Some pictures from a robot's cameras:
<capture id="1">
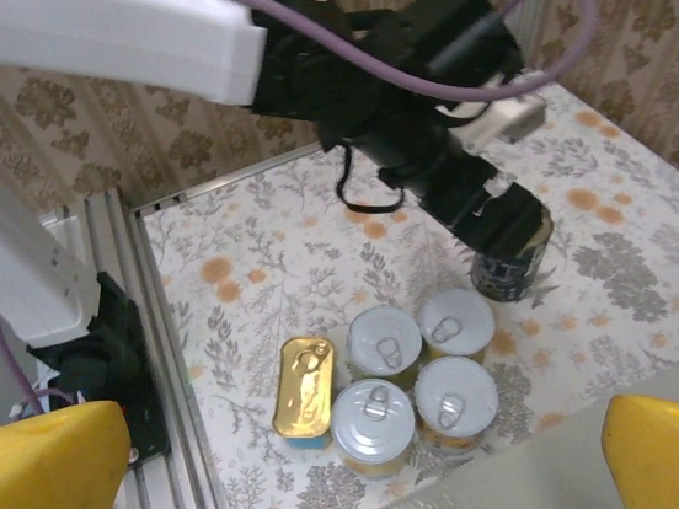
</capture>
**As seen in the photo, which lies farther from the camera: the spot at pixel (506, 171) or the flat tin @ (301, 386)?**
the spot at pixel (506, 171)

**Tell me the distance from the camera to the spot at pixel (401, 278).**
58.8 centimeters

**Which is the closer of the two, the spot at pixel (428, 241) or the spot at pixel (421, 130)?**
the spot at pixel (421, 130)

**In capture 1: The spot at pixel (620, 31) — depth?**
66.9 centimeters

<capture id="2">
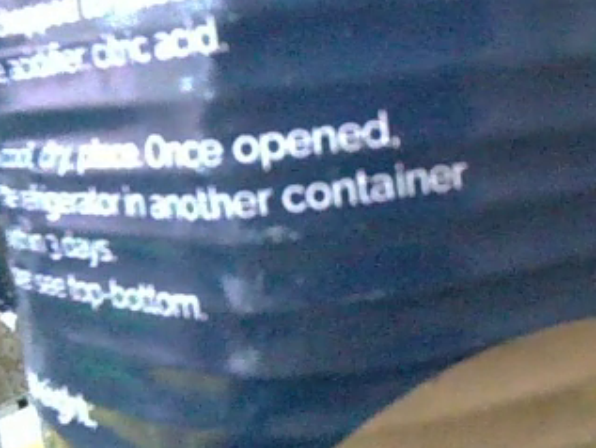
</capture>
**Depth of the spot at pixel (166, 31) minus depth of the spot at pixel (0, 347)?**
-72.2 centimeters

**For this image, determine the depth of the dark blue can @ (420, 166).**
4.5 centimeters

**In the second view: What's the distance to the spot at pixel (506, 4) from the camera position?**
4.4 centimeters

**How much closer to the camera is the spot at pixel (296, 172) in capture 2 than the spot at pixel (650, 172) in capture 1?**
60.9 centimeters

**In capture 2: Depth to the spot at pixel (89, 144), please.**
5.2 centimeters

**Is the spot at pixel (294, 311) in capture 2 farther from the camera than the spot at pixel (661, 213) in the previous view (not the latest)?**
no

